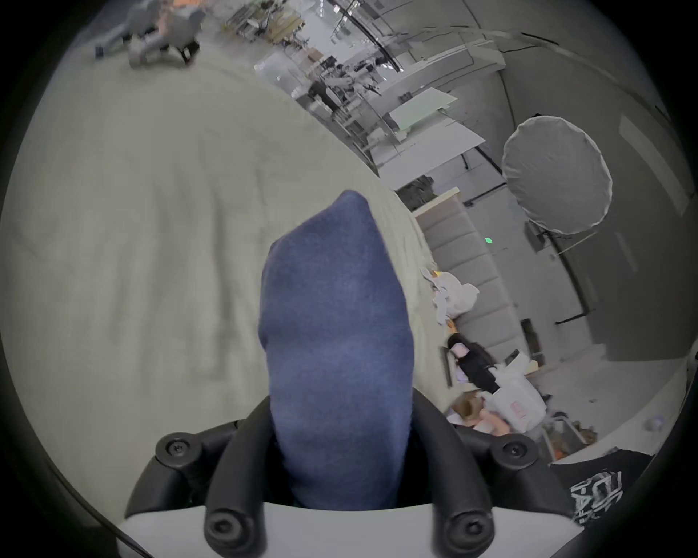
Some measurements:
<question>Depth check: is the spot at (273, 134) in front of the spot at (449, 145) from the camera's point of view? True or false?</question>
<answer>true</answer>
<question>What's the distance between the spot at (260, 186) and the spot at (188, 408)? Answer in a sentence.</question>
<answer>That's roughly 0.317 m.</answer>
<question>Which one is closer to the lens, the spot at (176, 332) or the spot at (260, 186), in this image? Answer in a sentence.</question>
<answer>The closer one is the spot at (176, 332).</answer>
